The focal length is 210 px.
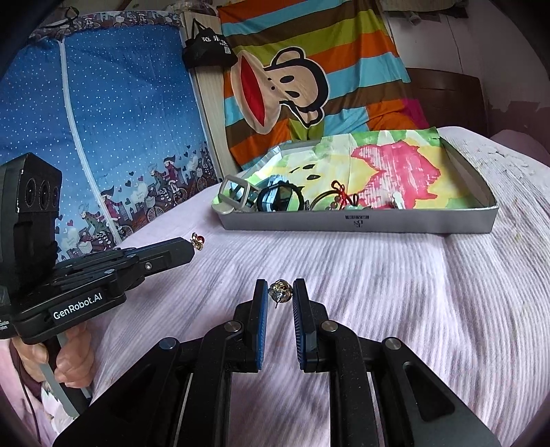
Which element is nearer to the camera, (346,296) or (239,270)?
(346,296)

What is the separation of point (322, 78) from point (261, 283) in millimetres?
1518

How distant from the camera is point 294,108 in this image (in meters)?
1.188

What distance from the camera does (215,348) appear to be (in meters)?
0.065

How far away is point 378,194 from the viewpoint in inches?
9.66

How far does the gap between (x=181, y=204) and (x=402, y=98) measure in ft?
4.528

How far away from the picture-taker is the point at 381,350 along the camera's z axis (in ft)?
0.210

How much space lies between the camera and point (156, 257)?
0.129 m

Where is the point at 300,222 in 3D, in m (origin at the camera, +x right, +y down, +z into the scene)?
(0.026, -0.010, 0.224)

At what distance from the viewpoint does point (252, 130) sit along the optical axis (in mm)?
1263

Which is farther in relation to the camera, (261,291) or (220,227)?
(220,227)

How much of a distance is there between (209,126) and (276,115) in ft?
1.445

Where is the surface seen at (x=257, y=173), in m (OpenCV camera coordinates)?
(-0.033, -0.107, 0.375)

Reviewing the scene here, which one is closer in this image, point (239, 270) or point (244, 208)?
point (239, 270)

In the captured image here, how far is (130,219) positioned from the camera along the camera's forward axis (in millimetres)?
749

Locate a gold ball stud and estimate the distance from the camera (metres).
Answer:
[281,288], 0.114 metres

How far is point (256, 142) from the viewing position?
1.276m

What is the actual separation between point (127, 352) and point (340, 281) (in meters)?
0.192
